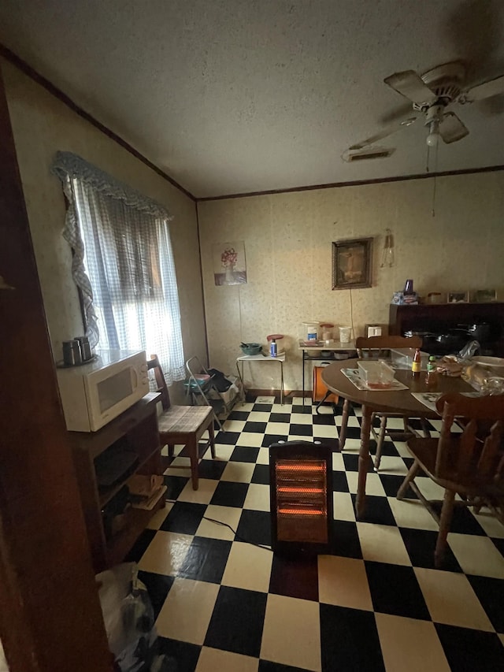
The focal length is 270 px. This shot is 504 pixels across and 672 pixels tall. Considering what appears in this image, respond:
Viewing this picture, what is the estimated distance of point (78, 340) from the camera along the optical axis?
4.46 ft

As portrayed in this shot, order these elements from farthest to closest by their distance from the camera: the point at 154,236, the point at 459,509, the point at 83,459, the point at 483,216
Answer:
the point at 483,216, the point at 154,236, the point at 459,509, the point at 83,459

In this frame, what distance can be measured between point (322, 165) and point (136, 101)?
1638 mm

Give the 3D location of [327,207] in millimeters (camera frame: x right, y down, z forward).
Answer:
(842, -1437, 3027)

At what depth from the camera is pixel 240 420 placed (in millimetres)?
2836

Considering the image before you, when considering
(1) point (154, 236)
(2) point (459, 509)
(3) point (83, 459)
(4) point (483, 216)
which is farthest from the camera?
(4) point (483, 216)

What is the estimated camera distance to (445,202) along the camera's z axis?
283 centimetres

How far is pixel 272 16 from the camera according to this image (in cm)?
109

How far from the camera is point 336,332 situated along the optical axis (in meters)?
3.24

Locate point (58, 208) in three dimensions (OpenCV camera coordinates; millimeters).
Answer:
(-1047, -691, 1465)

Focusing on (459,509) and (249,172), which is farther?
(249,172)

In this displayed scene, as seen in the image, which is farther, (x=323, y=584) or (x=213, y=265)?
(x=213, y=265)

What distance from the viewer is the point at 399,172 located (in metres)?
2.74

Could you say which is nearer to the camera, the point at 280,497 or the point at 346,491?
the point at 280,497

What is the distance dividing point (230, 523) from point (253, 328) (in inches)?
86.1

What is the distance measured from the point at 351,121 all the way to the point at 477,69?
65 cm

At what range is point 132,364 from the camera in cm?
149

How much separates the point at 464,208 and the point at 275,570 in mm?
3564

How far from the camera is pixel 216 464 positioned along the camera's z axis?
6.95 ft

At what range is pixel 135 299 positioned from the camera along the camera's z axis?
2.01 meters

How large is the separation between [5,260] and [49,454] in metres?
0.31

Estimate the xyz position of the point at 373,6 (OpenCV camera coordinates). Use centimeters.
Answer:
(48, -130, 107)

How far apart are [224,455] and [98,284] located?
5.22ft
